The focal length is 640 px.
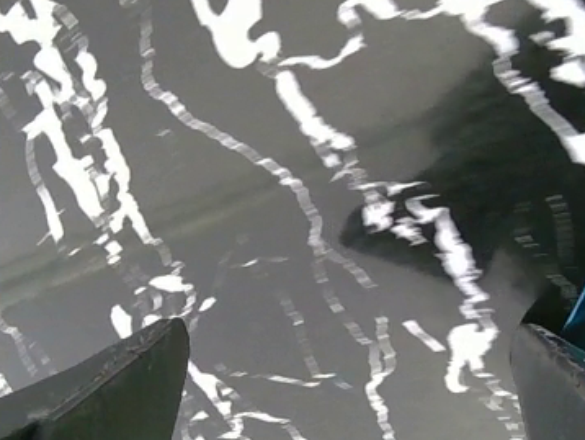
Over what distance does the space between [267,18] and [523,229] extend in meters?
0.081

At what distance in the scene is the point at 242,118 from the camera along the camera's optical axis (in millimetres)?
176

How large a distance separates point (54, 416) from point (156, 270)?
12.6 cm

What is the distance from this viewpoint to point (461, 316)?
155 mm

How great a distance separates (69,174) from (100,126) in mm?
26

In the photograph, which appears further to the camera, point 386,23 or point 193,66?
point 193,66

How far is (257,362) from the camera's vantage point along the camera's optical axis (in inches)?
7.89

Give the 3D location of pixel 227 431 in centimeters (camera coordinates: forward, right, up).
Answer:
(21.9, -2.2, -7.3)

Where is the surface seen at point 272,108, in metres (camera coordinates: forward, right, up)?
(0.170, -0.005, 0.029)

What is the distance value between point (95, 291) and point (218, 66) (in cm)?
10.4

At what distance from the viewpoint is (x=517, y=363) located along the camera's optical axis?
0.146 m

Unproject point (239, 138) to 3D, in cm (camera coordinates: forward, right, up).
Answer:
(17.9, -1.4, 2.2)

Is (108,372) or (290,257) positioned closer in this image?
(108,372)

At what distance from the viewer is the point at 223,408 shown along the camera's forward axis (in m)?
0.216

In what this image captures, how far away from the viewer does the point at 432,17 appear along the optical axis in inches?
5.46

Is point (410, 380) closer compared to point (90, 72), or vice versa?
point (410, 380)

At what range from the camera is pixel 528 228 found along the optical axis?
139 mm

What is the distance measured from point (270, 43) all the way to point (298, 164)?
0.031 m

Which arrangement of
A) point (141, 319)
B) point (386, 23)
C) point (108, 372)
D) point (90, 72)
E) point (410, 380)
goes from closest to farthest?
point (108, 372) < point (386, 23) < point (410, 380) < point (90, 72) < point (141, 319)

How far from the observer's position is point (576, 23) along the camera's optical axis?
0.401ft

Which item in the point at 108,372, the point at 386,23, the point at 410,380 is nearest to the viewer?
the point at 108,372

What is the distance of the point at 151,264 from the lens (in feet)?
0.705

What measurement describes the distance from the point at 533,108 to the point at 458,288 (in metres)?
0.047
